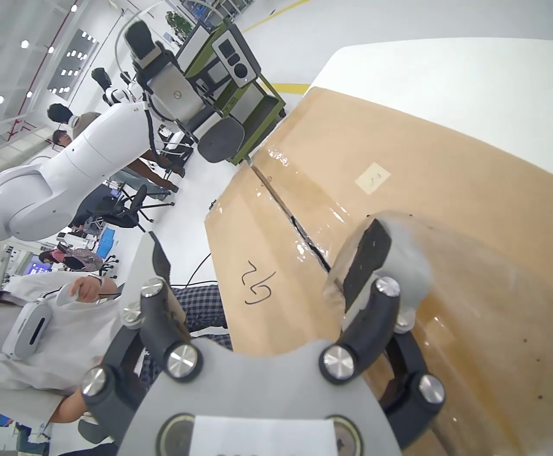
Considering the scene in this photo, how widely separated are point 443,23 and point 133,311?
1813 millimetres

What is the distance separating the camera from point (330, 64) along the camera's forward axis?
0.526 meters

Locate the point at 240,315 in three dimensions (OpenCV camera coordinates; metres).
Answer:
(-0.026, 0.090, 0.190)

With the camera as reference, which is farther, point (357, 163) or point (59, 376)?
point (59, 376)

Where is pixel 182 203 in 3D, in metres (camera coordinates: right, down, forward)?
(-1.030, -0.177, 2.477)

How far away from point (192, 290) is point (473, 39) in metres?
0.958

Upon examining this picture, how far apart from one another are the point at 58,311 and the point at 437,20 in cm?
223.0

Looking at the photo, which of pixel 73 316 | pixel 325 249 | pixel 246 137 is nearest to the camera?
pixel 325 249

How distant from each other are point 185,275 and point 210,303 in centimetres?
121.1

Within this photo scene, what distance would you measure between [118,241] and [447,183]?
4592 mm

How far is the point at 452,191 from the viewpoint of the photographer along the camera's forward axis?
0.357ft

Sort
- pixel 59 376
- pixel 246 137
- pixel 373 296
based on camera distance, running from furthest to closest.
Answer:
pixel 246 137 → pixel 59 376 → pixel 373 296

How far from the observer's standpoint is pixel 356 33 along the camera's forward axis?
4.913ft

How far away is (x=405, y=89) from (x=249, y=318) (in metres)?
0.437

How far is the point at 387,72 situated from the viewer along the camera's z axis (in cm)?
38.1

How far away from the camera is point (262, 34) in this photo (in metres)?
2.903

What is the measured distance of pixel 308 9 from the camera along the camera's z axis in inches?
87.24

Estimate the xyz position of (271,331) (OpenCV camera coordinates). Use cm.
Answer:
(0.3, 8.9, 15.9)

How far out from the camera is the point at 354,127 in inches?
6.94

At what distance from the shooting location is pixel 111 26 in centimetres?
408.9

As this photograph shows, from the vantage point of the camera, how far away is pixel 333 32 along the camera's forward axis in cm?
170.7

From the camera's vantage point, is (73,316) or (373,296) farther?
(73,316)

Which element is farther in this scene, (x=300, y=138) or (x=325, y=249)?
(x=300, y=138)
